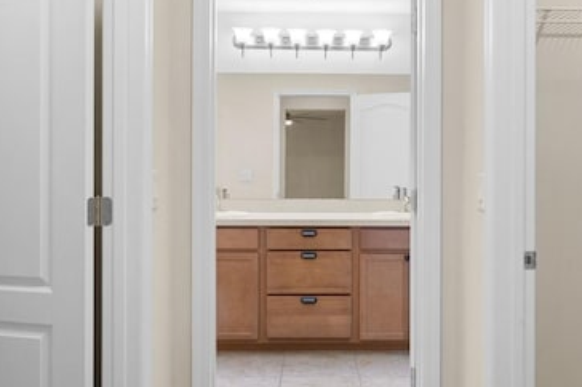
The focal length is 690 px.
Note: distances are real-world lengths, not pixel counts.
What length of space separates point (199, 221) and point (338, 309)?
6.40 feet

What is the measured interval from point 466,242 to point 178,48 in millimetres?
1244

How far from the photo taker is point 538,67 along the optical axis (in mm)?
2512

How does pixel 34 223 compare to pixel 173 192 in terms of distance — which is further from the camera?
pixel 173 192

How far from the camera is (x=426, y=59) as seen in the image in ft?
8.16

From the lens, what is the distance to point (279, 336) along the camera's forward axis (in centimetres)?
428

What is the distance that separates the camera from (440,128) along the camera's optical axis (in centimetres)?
250

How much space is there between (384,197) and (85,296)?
288cm

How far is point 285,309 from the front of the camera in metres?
4.27

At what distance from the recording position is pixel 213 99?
2.54 meters

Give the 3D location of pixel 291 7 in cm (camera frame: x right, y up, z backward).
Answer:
(1, 119, -437)

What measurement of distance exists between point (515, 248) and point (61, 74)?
1394 mm

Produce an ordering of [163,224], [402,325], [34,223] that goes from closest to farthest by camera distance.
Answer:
[34,223] < [163,224] < [402,325]

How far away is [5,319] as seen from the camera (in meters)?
2.02

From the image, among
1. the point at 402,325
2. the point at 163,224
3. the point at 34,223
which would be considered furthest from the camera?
the point at 402,325

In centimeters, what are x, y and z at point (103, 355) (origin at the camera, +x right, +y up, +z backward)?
(-55, -48, -207)

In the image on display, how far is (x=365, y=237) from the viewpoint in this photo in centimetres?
424

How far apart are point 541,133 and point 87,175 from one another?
5.29ft

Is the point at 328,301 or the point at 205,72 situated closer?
the point at 205,72

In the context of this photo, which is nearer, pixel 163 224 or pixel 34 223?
pixel 34 223

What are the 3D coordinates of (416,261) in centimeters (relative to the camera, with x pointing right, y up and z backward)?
(48, -26, -259)

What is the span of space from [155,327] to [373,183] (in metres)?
2.55

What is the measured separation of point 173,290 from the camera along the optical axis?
8.30 feet
